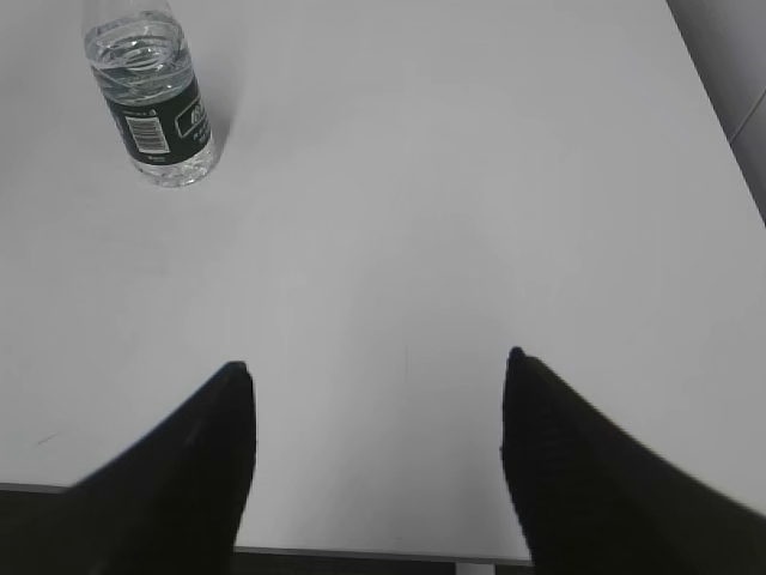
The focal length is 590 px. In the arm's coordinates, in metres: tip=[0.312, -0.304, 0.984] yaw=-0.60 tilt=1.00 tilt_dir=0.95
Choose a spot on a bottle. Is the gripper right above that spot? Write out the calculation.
Bottle: pixel (153, 96)
Where the gripper would land: (357, 543)
Offset right in the picture ≈ -0.131 m
Offset up in the picture ≈ 0.247 m
Picture right, in the arm's axes = (cos(yaw), sin(yaw)) = (cos(-0.60), sin(-0.60)) = (0.825, -0.565)
Picture up, in the arm's axes = (-sin(yaw), cos(yaw)) = (0.565, 0.825)
Move = offset right · picture right + offset up · picture up = -0.131 · (0.825, -0.565) + 0.247 · (0.565, 0.825) = (0.031, 0.278) m
New position = tip + move = (0.312, -0.304) + (0.031, 0.278) = (0.343, -0.026) m
Length of the move = √(0.031² + 0.278²) = 0.280 m
Lined up (within 0.02 m)? 0.280 ≥ 0.02, so no
